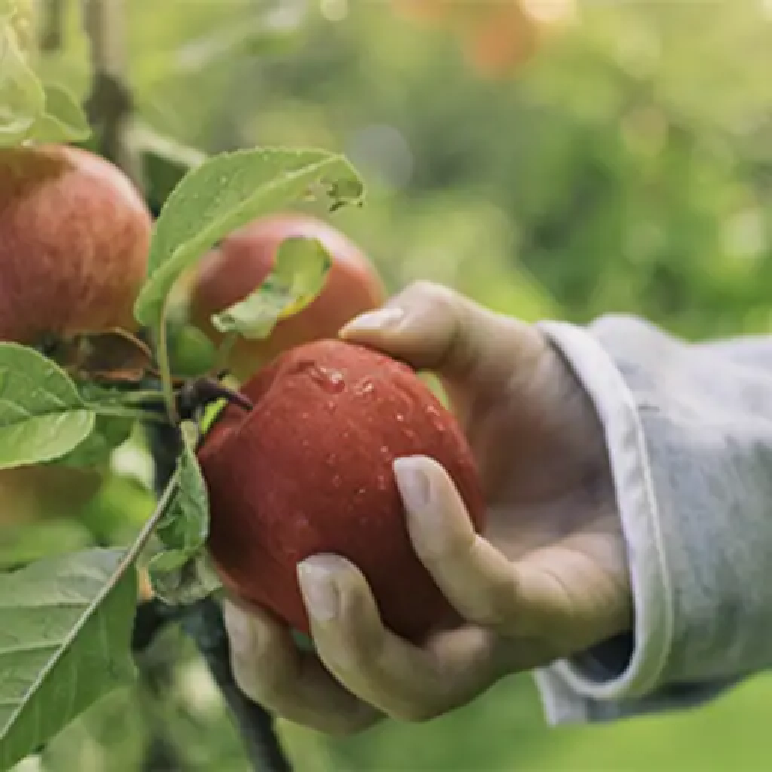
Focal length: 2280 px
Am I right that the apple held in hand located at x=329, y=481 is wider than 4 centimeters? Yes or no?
yes
